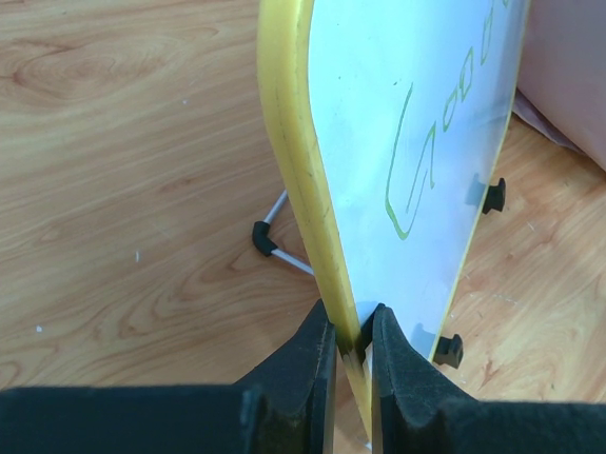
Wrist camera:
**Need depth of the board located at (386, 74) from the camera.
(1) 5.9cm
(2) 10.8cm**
(2) 10.8cm

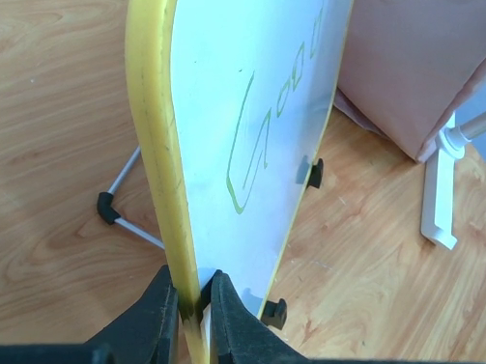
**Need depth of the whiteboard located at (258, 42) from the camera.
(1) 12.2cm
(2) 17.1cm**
(1) 12.2cm

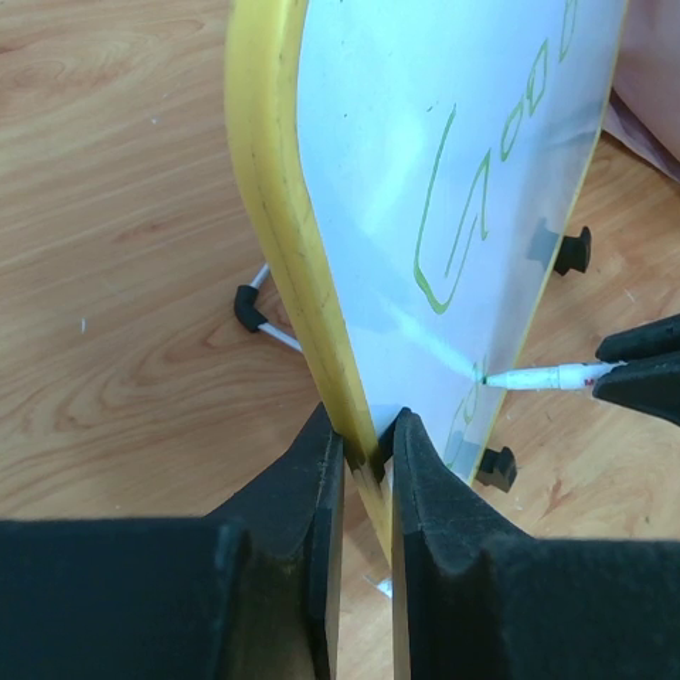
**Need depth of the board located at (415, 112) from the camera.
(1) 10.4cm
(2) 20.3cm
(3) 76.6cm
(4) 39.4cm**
(1) 10.4cm

